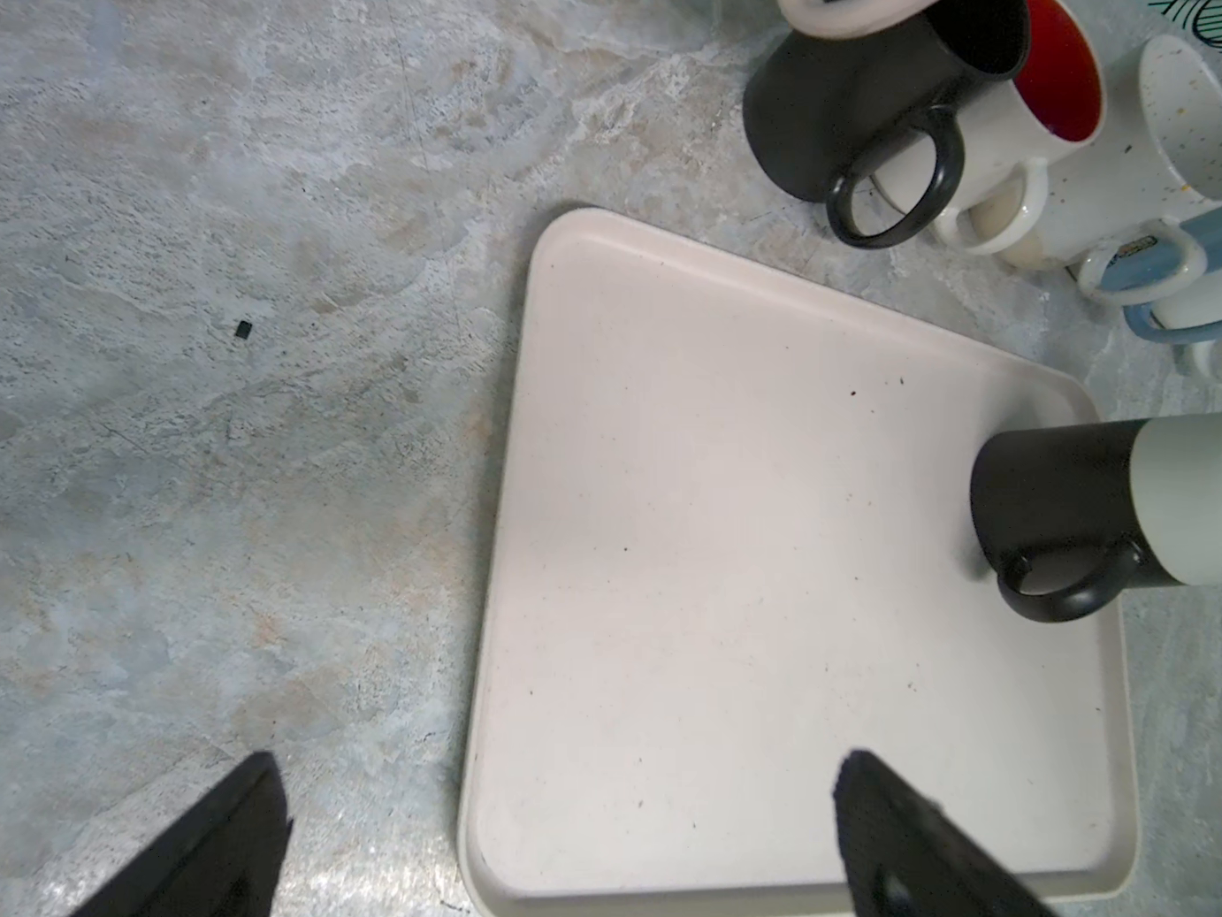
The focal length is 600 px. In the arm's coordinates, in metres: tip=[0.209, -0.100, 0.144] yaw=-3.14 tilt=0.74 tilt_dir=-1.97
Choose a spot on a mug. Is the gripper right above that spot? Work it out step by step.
Mug: pixel (1108, 507)
Spot straight below the gripper: (423, 665)
Error right in the picture ≈ 0.306 m
Error up in the picture ≈ 0.060 m
Picture right, in the arm's axes = (cos(yaw), sin(yaw)) = (cos(-3.14), sin(-3.14)) = (-1.000, -0.002)
Picture up, in the arm's axes = (-sin(yaw), cos(yaw)) = (0.002, -1.000)
Move = error right * picture right + error up * picture up = 0.306 * (-1.000, -0.002) + 0.060 * (0.002, -1.000) = (-0.306, -0.061) m
New position = tip + move = (0.209, -0.100) + (-0.306, -0.061) = (-0.097, -0.161) m
Length of the move = sqrt((-0.306)^2 + (-0.061)^2) = 0.312 m
Lined up (within 0.02 m)? 0.312 >= 0.02, so no
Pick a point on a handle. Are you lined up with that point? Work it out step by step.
Handle: pixel (931, 120)
Spot straight below the gripper: (423, 665)
Error right in the picture ≈ 0.199 m
Error up in the picture ≈ 0.213 m
Picture right, in the arm's axes = (cos(yaw), sin(yaw)) = (cos(-3.14), sin(-3.14)) = (-1.000, -0.002)
Picture up, in the arm's axes = (-sin(yaw), cos(yaw)) = (0.002, -1.000)
Move = error right * picture right + error up * picture up = 0.199 * (-1.000, -0.002) + 0.213 * (0.002, -1.000) = (-0.199, -0.213) m
New position = tip + move = (0.209, -0.100) + (-0.199, -0.213) = (0.010, -0.313) m
Length of the move = sqrt((-0.199)^2 + (-0.213)^2) = 0.291 m
Lined up (within 0.02 m)? 0.291 >= 0.02, so no
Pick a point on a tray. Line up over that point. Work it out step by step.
Tray: pixel (748, 610)
Spot straight below the gripper: (423, 665)
Error right in the picture ≈ 0.145 m
Error up in the picture ≈ 0.016 m
Picture right, in the arm's axes = (cos(yaw), sin(yaw)) = (cos(-3.14), sin(-3.14)) = (-1.000, -0.002)
Picture up, in the arm's axes = (-sin(yaw), cos(yaw)) = (0.002, -1.000)
Move = error right * picture right + error up * picture up = 0.145 * (-1.000, -0.002) + 0.016 * (0.002, -1.000) = (-0.145, -0.016) m
New position = tip + move = (0.209, -0.100) + (-0.145, -0.016) = (0.064, -0.116) m
Length of the move = sqrt((-0.145)^2 + (-0.016)^2) = 0.146 m
Lined up before moving (within 0.02 m)? 0.146 >= 0.02, so no
